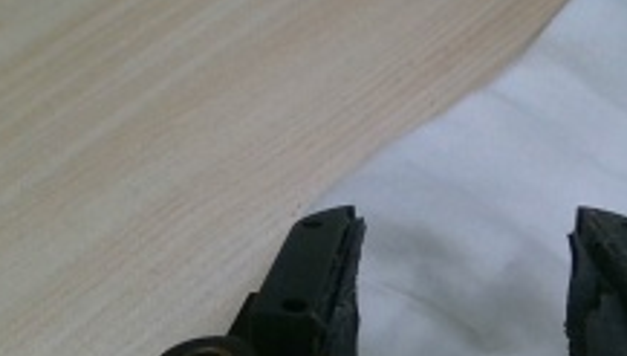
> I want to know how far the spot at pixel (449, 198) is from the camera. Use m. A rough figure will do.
0.13 m
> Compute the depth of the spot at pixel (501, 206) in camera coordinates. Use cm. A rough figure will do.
13 cm
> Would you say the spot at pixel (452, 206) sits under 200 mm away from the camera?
yes
